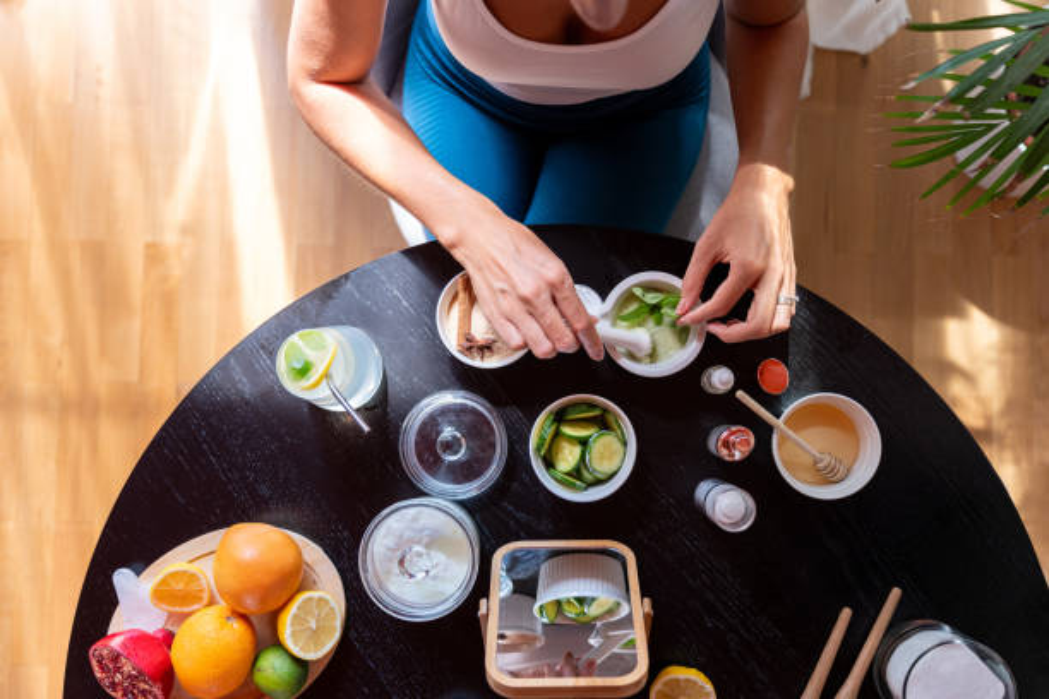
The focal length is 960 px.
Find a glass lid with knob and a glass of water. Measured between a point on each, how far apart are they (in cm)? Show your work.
Glass lid with knob: pixel (419, 559), depth ≈ 81.2 cm
Glass of water: pixel (331, 365), depth ≈ 80.5 cm
Gap across the image ≈ 18.0 cm
Depth gap = 81.2 - 80.5 = 0.7 cm
Total distance = √(gap across the image² + depth gap²) = √(18.0² + 0.7²) = 18.0 cm
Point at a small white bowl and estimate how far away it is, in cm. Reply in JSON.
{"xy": [597, 487], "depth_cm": 81.0}
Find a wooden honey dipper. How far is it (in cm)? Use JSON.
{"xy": [820, 460], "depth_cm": 82.0}
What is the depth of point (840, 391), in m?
0.84
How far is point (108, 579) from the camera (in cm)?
81.0
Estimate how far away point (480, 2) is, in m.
0.79
